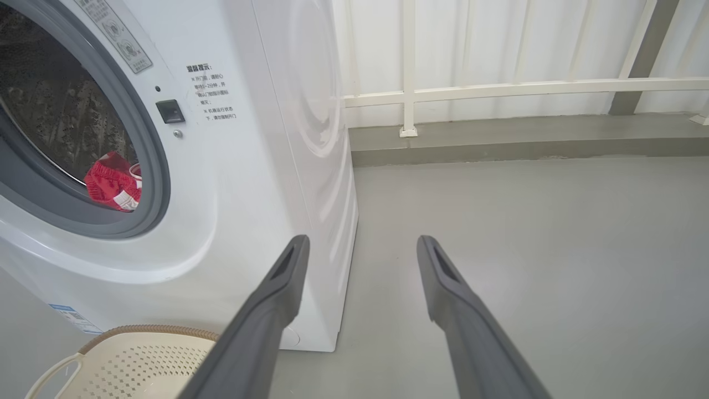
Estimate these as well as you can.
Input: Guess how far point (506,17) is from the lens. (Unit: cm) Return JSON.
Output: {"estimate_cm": 96.8}
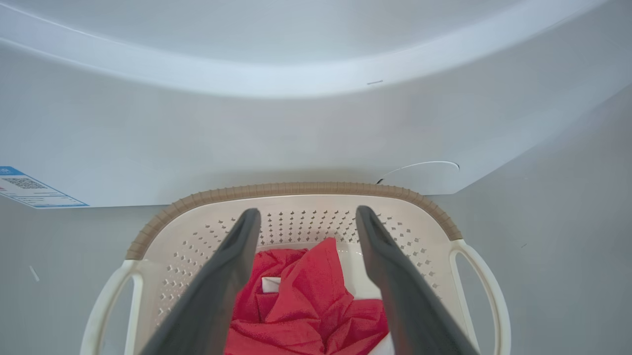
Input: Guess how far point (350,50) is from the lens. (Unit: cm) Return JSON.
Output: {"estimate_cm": 16.0}
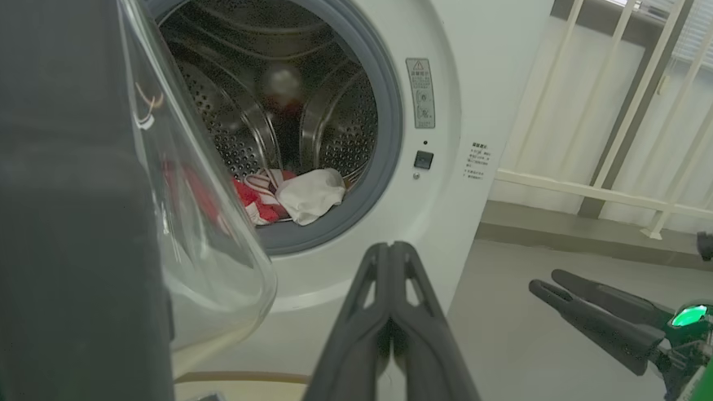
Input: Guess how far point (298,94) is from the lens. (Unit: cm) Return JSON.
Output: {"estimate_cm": 81.3}
